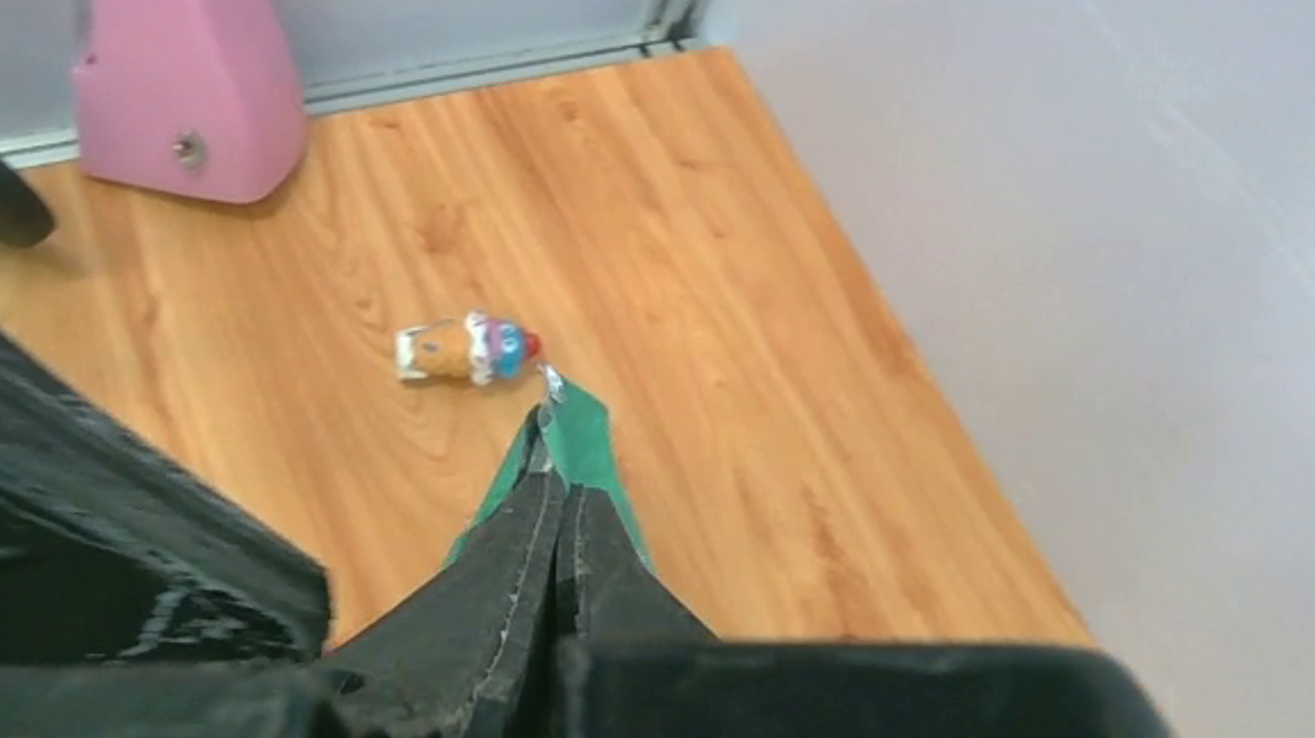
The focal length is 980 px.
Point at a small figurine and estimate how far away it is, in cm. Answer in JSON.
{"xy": [475, 347], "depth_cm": 53.4}
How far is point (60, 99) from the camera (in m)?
0.587
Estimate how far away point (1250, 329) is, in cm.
45.9
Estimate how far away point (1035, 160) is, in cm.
53.6
